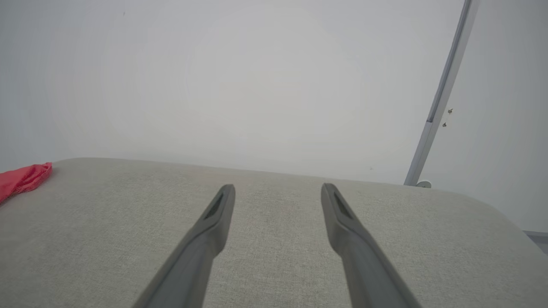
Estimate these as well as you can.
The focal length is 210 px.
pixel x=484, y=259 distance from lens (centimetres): 27.6
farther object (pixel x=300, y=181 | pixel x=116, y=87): pixel x=116, y=87
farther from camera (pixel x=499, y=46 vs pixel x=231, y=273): pixel x=499, y=46
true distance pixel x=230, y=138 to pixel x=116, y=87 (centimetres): 36.6
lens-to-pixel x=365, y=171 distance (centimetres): 62.5
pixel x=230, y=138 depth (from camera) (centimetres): 63.4
